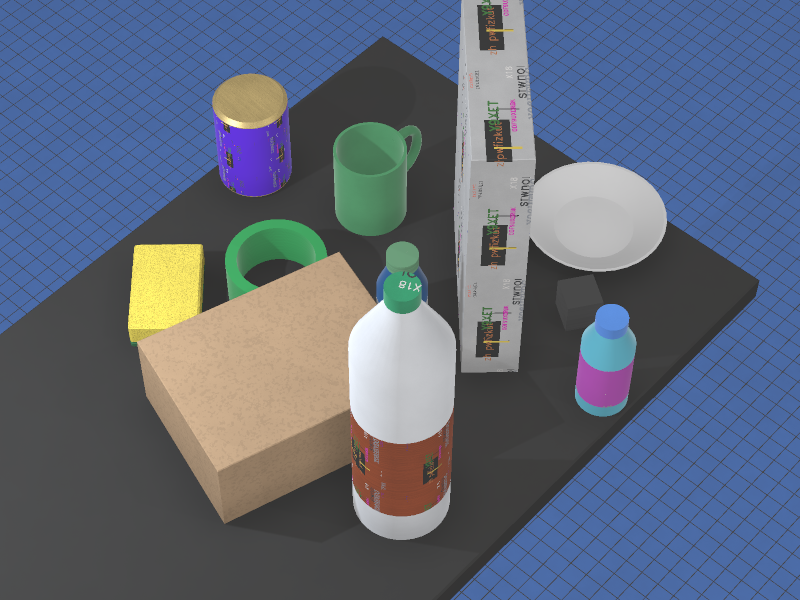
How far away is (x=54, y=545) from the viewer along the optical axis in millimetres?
1763

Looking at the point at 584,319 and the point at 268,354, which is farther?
the point at 584,319

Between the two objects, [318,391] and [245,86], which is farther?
[245,86]

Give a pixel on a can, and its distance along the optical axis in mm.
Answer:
(252, 134), 1933 mm

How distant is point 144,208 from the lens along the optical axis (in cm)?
322.8

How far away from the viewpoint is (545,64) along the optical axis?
11.249 ft

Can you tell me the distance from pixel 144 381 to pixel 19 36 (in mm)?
1767

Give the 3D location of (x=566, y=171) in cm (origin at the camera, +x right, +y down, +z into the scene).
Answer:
(16.9, -13.0, 200.9)

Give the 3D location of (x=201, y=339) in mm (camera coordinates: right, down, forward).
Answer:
(-180, 36, 1794)

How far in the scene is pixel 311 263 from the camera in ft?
6.364

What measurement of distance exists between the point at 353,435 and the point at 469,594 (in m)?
1.157

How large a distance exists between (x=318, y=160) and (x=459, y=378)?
309 millimetres

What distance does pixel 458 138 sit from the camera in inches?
73.62

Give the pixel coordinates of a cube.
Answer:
(578,301)

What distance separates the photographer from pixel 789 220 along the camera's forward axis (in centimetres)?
321.5

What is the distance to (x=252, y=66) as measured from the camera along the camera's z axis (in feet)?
11.234

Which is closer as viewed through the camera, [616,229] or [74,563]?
[74,563]

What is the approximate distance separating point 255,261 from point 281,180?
10.1cm

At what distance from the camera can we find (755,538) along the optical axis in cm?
285.1
